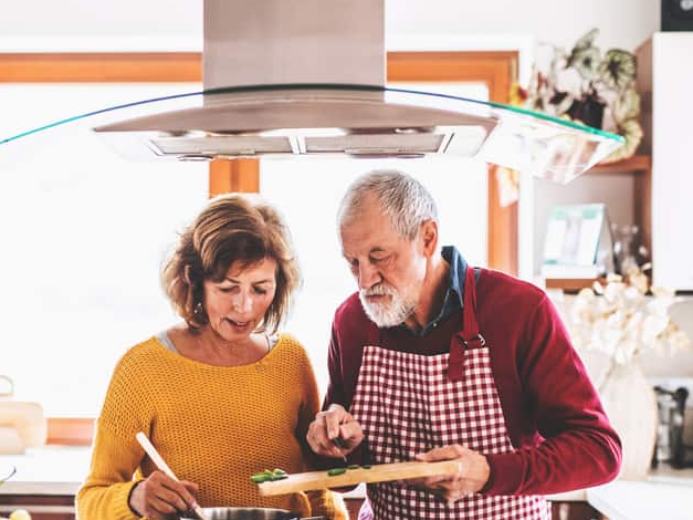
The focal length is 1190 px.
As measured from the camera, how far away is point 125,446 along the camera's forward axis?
2.34m

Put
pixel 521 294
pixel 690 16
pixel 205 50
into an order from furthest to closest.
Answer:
pixel 690 16
pixel 521 294
pixel 205 50

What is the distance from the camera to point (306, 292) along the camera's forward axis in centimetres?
440

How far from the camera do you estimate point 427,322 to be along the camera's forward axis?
2.53 metres

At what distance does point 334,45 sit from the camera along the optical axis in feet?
6.69

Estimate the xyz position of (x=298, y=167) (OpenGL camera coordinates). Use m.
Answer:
(-0.18, 0.34, -4.38)

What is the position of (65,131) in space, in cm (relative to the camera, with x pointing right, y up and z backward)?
(-48, 22, -199)

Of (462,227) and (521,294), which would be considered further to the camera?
(462,227)

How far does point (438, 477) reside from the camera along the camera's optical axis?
6.98 feet

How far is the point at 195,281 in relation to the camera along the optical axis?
2.46 metres

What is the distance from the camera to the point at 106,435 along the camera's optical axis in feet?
7.68

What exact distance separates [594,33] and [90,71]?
1803 millimetres

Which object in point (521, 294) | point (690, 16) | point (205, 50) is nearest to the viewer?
point (205, 50)

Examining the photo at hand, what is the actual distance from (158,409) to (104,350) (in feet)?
6.78

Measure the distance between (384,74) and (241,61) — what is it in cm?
25

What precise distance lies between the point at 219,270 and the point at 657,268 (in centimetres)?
194

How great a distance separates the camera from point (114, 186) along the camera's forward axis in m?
4.37

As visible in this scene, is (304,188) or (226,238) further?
(304,188)

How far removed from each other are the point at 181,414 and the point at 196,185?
2.13m

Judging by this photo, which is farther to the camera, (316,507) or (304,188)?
(304,188)

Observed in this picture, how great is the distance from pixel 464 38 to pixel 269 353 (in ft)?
6.91

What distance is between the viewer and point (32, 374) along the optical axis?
4364mm

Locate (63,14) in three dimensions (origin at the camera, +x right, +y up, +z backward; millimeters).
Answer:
(-1011, 877, -4196)
